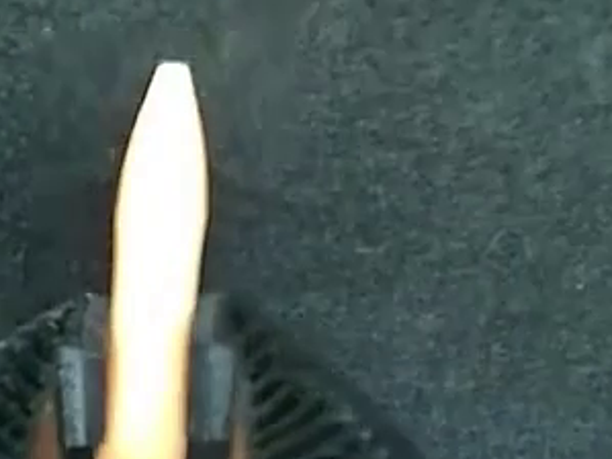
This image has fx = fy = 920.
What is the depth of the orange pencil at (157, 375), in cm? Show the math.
Actual size ≈ 1.2 cm
Opposite edges: (106, 371), (190, 379)
Apparent size = sqrt((190 - 106)^2 + (379 - 371)^2) = 84 px
Depth = focal length * actual size / apparent size = 920 * 1.2 / 84 = 13.1 cm
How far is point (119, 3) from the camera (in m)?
0.134
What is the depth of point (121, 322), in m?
0.130
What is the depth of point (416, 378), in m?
0.148
